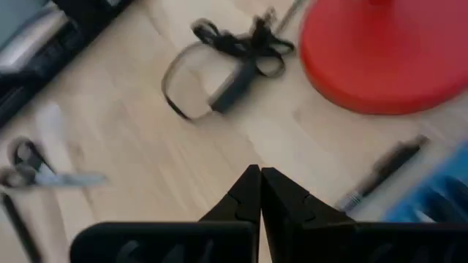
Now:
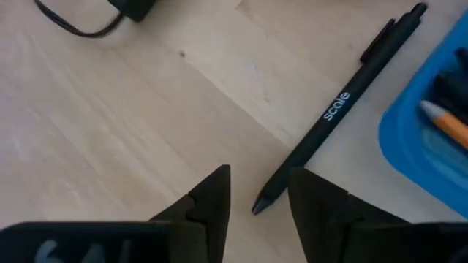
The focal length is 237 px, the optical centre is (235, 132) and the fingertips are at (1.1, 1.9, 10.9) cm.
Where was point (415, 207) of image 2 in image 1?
out of view
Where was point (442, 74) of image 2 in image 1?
[431, 193]
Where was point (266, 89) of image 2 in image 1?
[302, 175]
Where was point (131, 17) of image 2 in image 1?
[218, 110]
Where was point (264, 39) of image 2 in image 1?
[307, 140]
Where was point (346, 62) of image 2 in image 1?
[361, 167]
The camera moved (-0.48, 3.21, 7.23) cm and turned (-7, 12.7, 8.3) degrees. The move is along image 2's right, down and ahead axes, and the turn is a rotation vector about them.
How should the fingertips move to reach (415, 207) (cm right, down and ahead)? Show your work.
Match in image 1: out of view, so can't triangulate
Depth ~ 12.0 cm
Right of the camera = (x - centre x) * depth / focal length = (415 - 235) * 12.0 / 237 = 9.1 cm
Down from the camera = (y - centre y) * depth / focal length = (207 - 132) * 12.0 / 237 = 3.8 cm
Offset = (right, down, depth) - fingertips = (9.1, 3.8, 12.0) - (1.1, 1.9, 10.9) = (8.0, 1.9, 1.1) cm
Would closing now pinch that exact spot? no
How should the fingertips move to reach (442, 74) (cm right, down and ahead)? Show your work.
Match in image 1: (431, 193)
Lens distortion: small
Without the rotation = (431, 193) rotated by (7, -12.7, -8.3) degrees = (357, 136)
Parallax in x = 357 - 442 = -85 px
Pixels from centre = 357 - 235 = 122 px
Depth = (focal length * move right - pixels from centre * move ahead) / parallax = (237 * (-0.48) - 122 * 7.23) / (-85) = (-113.76 - 882.06) / (-85) = -995.82 / (-85) = 11.7 cm
Right of the camera = (x - centre x) * depth / focal length = (442 - 235) * 11.7 / 237 = 10.2 cm
Down from the camera = (y - centre y) * depth / focal length = (74 - 132) * 11.7 / 237 = -2.9 cm
Offset = (right, down, depth) - fingertips = (10.2, -2.9, 11.7) - (1.1, 1.9, 10.9) = (9.1, -4.8, 0.8) cm
Would closing now pinch that exact spot? no
